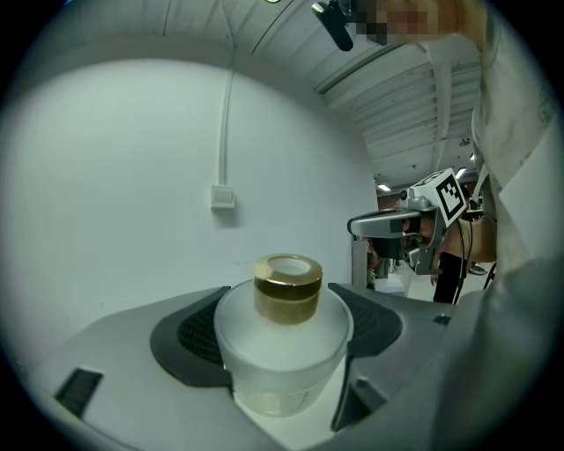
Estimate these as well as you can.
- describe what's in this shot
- A gripper's dark-padded jaws hold a translucent whitish container with a gold ring-shaped piece on top, in front of a white wall, with a person and another marker-tagged device off to the right.
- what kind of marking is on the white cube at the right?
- It has a black-and-white square fiducial-style marker on it.
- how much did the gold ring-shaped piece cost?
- Can't tell its cost from the photo.
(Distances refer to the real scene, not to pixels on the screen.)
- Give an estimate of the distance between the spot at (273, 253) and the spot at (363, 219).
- 18.2 in
